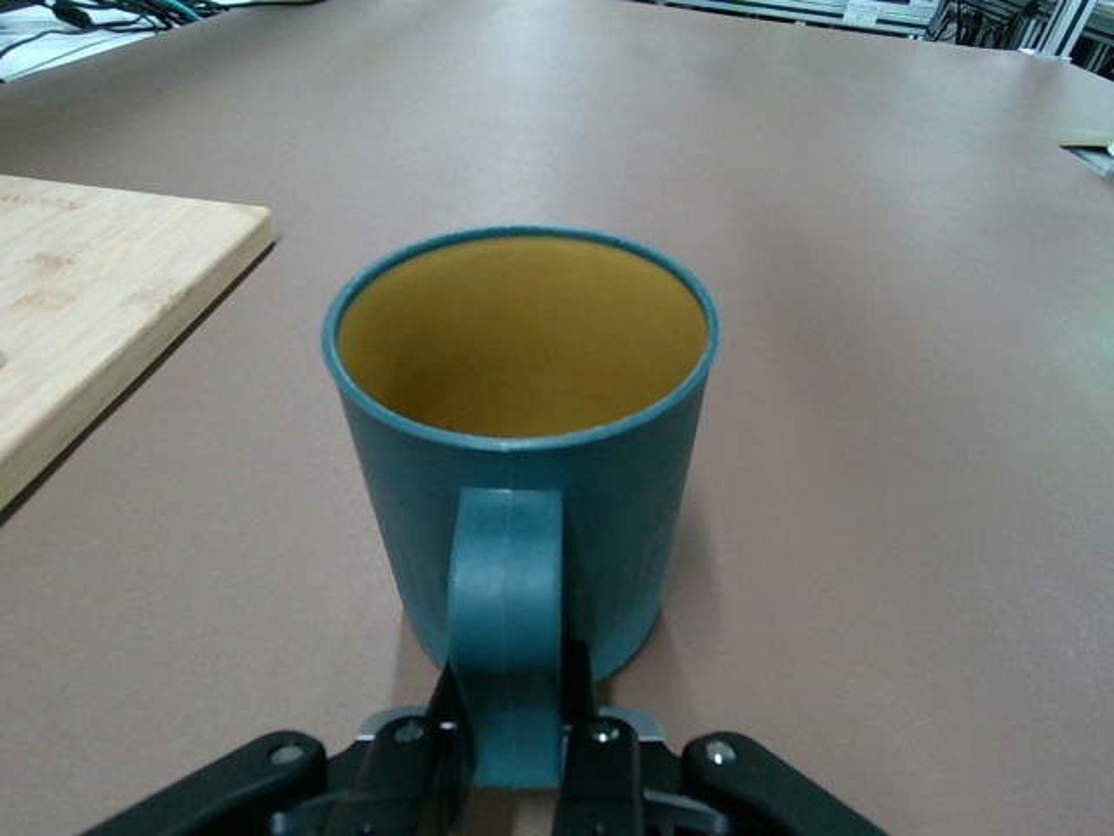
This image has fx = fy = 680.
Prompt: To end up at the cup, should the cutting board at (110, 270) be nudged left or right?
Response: right

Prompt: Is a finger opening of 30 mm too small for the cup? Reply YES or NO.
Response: YES

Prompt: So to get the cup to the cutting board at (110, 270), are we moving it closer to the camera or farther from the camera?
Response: farther

